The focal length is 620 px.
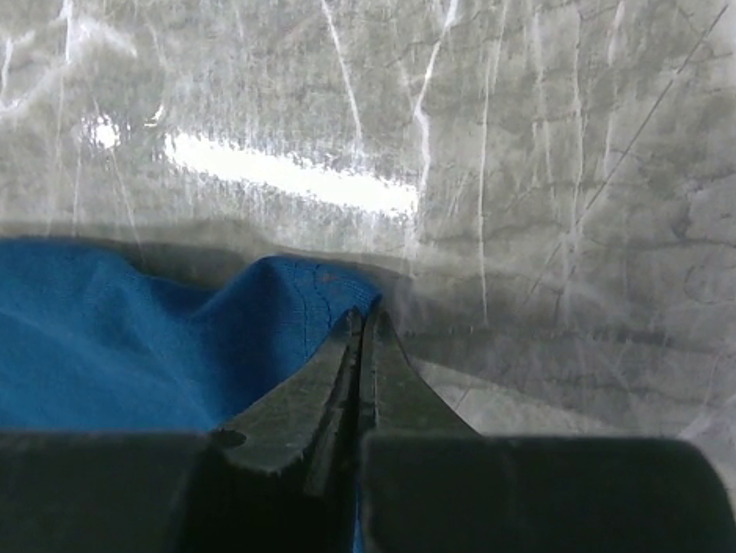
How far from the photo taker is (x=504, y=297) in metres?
0.135

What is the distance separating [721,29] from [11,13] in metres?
0.164

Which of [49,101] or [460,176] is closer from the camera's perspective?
[460,176]

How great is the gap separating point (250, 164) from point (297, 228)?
19 mm

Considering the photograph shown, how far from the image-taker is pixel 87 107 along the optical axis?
16.1cm

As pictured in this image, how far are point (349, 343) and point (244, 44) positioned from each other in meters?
0.069

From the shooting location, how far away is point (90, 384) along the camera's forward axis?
202 millimetres

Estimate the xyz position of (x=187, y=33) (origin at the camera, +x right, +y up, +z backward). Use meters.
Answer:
(-0.041, 0.055, -0.139)

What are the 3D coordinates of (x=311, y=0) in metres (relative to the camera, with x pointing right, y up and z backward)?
(-0.012, 0.056, -0.123)

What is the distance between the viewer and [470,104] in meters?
0.119

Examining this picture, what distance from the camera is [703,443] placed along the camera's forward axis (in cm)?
13.0

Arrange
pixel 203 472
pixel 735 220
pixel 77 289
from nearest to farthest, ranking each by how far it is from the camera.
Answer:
pixel 203 472 < pixel 735 220 < pixel 77 289

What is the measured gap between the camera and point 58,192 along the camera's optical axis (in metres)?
0.179

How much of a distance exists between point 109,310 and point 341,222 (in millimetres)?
80

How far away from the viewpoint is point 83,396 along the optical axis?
0.206 metres

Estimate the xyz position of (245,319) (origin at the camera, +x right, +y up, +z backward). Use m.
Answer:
(-0.032, -0.011, -0.162)

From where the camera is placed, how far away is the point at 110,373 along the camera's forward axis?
19.4 centimetres

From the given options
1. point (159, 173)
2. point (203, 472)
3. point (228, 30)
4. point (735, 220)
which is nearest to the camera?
point (203, 472)

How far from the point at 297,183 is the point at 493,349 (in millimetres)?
59

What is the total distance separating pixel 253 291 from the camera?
159 mm

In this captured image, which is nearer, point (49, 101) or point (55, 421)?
point (49, 101)

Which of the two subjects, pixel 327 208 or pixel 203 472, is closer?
pixel 203 472

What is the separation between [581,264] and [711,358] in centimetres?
3.2
